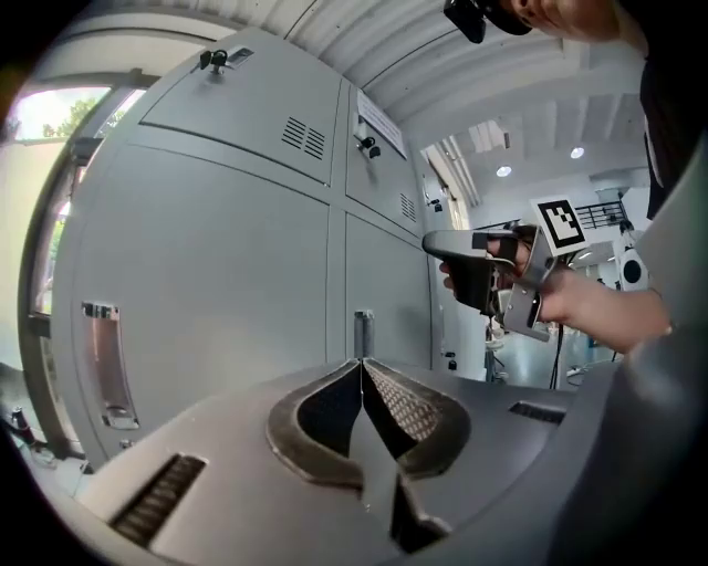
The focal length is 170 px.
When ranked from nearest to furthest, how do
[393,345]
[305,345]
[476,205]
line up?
[305,345], [393,345], [476,205]

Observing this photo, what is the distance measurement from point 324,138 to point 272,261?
0.231 m

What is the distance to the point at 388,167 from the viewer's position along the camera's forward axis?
363 mm

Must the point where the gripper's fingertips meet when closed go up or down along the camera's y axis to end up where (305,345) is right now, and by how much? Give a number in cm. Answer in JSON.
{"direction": "down", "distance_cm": 2.2}

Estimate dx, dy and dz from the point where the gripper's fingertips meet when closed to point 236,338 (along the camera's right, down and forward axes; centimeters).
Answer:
(-11.7, 0.1, 1.9)

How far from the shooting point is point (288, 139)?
183 mm

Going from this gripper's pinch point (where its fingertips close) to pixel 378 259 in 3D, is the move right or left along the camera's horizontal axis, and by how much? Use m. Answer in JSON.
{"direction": "right", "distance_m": 0.032}

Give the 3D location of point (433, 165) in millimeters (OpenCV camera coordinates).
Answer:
(2213, -3266, 3981)

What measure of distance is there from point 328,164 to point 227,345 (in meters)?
0.273

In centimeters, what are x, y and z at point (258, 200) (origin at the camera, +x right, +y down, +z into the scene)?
(-10.5, -8.5, 15.6)

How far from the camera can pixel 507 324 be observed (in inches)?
5.70

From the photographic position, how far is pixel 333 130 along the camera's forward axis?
0.247 metres

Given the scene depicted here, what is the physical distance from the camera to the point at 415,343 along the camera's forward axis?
1.131 ft

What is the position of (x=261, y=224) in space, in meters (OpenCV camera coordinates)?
(-0.099, -0.057, 0.157)

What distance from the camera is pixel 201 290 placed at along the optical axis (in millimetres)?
114

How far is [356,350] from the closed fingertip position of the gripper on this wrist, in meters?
0.126

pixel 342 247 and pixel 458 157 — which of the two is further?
pixel 458 157

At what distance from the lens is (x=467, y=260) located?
166mm

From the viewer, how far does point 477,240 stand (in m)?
0.149

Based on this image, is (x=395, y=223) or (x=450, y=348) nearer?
(x=395, y=223)

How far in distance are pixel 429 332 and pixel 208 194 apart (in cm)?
49.0

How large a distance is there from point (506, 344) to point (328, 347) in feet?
13.708

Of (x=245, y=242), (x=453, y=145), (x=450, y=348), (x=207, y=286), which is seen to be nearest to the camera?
(x=207, y=286)

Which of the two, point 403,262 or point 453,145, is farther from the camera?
point 453,145

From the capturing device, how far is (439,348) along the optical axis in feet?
1.406

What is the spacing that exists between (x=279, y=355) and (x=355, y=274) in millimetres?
146

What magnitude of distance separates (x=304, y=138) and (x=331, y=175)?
0.071 meters
